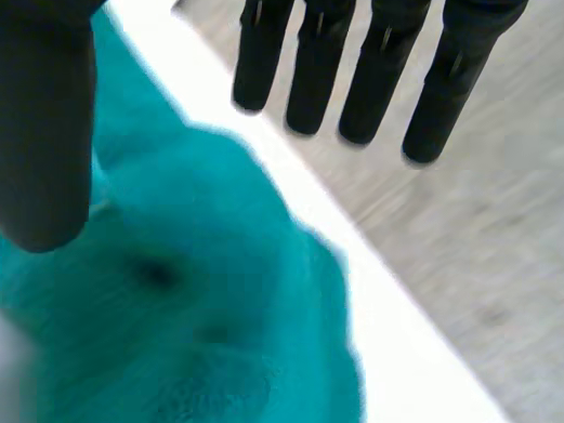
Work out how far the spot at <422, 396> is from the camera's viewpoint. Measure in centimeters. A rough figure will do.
38 centimeters
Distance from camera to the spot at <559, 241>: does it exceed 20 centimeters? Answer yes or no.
yes
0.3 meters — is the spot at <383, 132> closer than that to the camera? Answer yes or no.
no
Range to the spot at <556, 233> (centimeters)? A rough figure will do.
52 centimeters
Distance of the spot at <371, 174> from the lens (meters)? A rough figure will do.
0.64 meters
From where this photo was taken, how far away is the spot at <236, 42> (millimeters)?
775 millimeters
